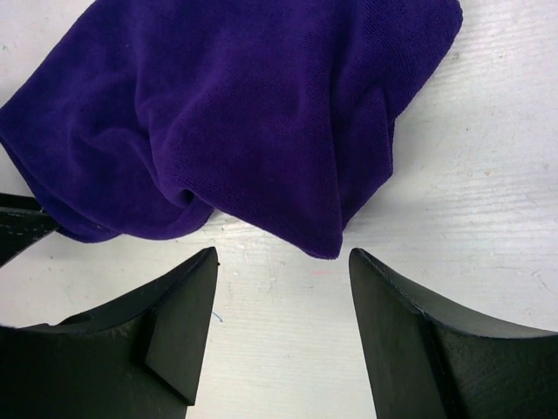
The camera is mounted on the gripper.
the purple cloth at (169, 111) camera distance (cm): 20.8
the purple cloth left/right from fingers (cm): 7.0 to the left
